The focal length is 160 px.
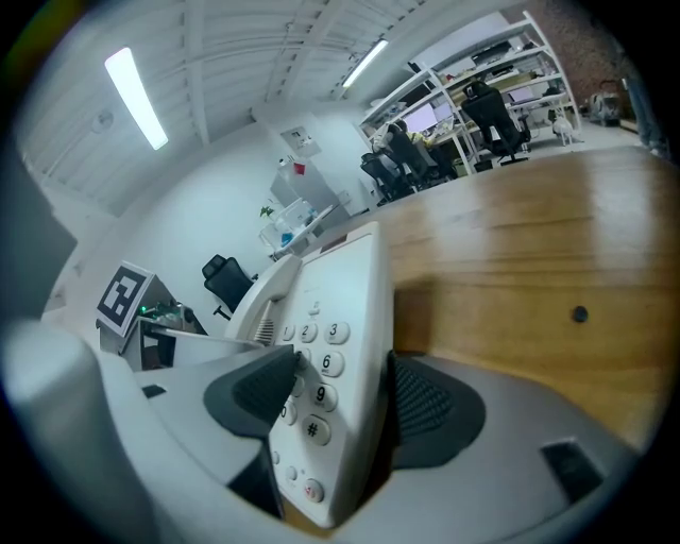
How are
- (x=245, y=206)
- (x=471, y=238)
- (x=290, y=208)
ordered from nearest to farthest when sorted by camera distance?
(x=471, y=238) < (x=290, y=208) < (x=245, y=206)

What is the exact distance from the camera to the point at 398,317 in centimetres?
14.0

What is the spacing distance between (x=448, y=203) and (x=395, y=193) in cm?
323.7

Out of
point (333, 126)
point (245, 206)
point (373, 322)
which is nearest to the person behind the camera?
point (373, 322)

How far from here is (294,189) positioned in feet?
5.931

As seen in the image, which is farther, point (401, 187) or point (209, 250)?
point (401, 187)

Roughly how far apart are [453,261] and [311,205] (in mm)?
2023

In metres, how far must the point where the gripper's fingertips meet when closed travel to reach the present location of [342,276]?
0.049

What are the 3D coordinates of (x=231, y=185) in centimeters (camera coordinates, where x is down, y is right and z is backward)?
(-120.0, -157.4, -187.1)

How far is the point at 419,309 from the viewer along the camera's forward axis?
13.2 centimetres

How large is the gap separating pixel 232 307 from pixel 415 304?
213.3cm

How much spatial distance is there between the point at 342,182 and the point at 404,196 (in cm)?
127.5

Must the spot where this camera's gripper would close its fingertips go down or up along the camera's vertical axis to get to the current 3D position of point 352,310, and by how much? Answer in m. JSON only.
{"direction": "up", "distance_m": 0.027}

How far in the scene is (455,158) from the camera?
2005 mm

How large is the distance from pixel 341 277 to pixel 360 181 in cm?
327.5

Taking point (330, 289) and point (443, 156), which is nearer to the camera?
point (330, 289)

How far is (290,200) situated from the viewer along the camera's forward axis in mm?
2015

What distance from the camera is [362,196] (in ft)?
9.456

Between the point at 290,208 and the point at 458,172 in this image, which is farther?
the point at 458,172

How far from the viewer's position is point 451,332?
0.098 meters

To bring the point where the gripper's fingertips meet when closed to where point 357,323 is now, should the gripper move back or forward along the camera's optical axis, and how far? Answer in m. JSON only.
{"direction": "back", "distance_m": 0.019}

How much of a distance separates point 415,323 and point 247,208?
2.540 meters

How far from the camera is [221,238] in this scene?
6.163 ft

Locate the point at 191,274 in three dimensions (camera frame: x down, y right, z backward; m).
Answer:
(0.076, -2.004, -1.685)

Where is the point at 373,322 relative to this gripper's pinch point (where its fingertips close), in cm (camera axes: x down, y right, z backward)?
(-2.3, 2.5, 2.1)

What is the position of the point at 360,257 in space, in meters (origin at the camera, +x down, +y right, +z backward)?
(-0.008, 0.014, -0.112)

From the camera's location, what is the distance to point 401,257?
20.9cm
